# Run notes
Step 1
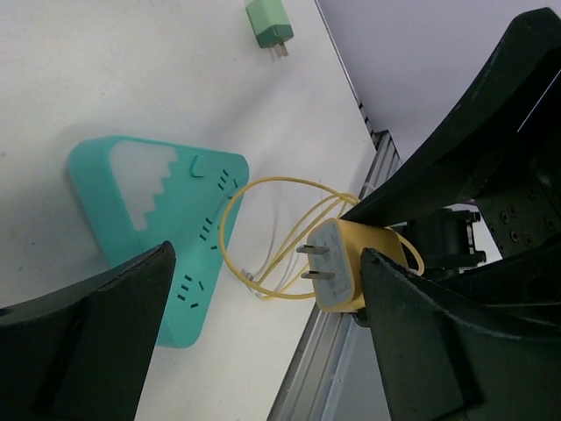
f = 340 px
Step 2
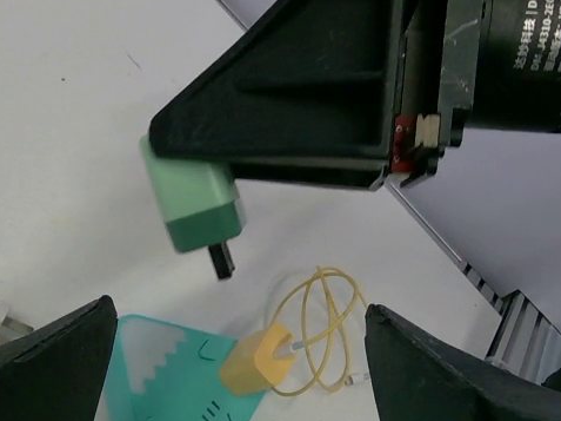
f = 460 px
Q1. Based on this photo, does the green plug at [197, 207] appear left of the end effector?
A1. Yes.

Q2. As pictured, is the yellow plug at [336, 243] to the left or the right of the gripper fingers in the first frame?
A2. Right.

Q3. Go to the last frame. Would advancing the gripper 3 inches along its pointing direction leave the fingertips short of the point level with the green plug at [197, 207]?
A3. No.

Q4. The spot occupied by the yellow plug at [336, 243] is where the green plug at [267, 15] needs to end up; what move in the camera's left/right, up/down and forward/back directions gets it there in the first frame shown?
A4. 1.5 inches right, 8.7 inches down and 7.8 inches back.

